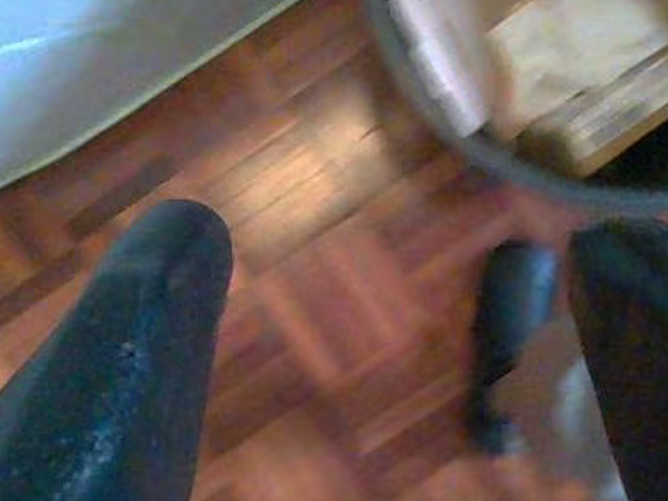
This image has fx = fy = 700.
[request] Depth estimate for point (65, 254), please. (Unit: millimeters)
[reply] 690
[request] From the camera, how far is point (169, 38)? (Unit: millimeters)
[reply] 574
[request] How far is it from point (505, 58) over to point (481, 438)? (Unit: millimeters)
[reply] 349
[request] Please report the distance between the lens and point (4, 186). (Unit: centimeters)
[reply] 69
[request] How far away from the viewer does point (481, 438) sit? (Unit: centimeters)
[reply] 65
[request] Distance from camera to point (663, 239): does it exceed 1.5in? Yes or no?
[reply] Yes.
